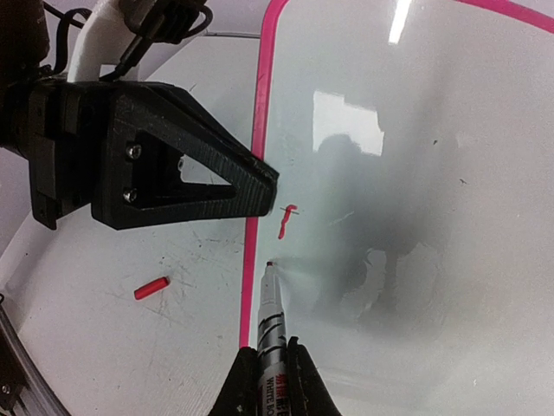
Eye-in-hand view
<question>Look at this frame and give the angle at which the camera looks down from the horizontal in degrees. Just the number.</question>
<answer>57</answer>
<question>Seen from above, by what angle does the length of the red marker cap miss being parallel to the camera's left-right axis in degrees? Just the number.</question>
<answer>29</answer>
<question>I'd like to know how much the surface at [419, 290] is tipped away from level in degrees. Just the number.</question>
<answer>54</answer>
